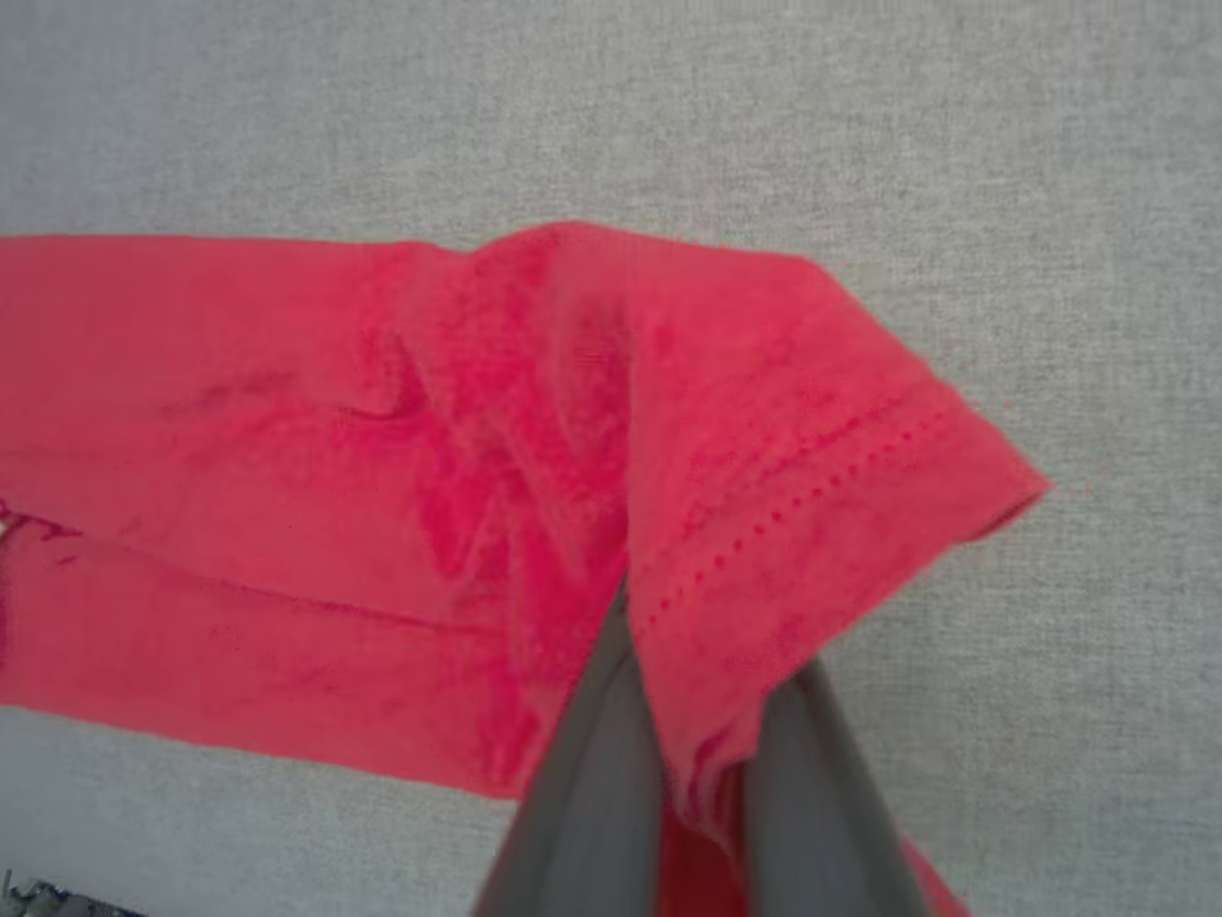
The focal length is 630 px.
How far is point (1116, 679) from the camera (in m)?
0.13
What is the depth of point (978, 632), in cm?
13.7
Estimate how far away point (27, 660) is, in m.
0.20
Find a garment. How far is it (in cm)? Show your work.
Pixel: (373, 422)
Edges: (375, 772), (476, 250)
Size in the image = √((476 − 375)² + (772 − 250)²) = 532 px
Real size ≈ 14.2 cm
Depth = focal length × real size / size in the image = 630 × 14.2 / 532 = 16.8 cm
